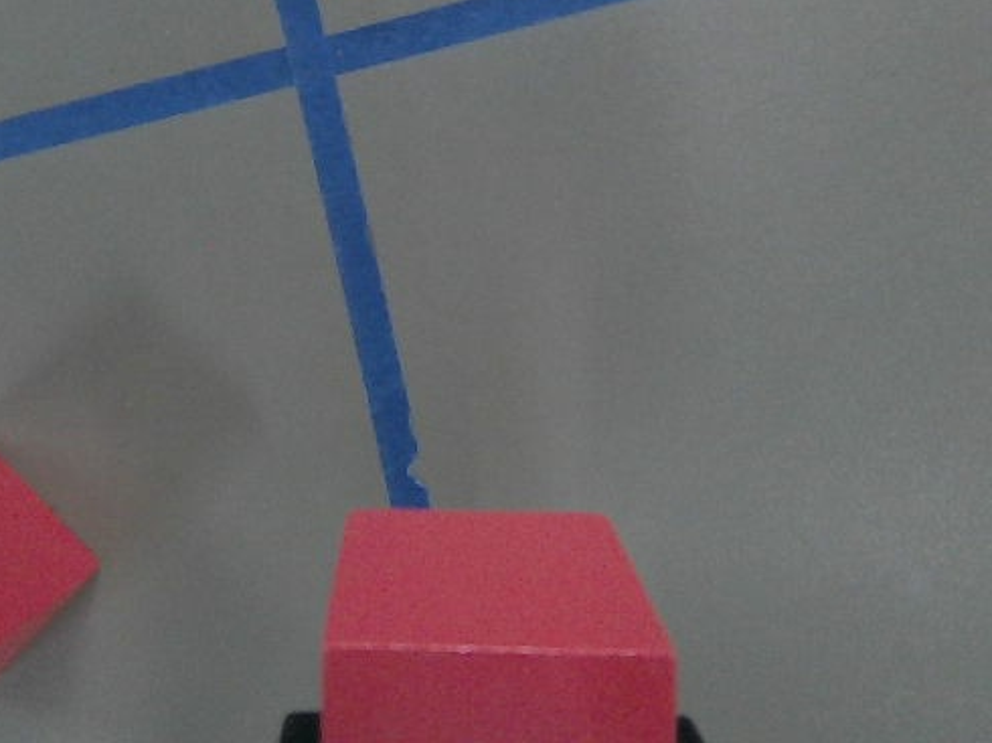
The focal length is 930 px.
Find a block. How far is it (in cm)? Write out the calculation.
Pixel: (478, 626)
Endpoints: (326, 626), (663, 626)
Span in pixels = 663 - 326 = 337 px
Real span ~ 4.7 cm
Depth = focal length * real span / span in pixels = 930 * 4.7 / 337 = 13.0 cm
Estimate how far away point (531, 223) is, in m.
0.221
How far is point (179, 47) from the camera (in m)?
0.229
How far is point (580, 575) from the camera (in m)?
0.143
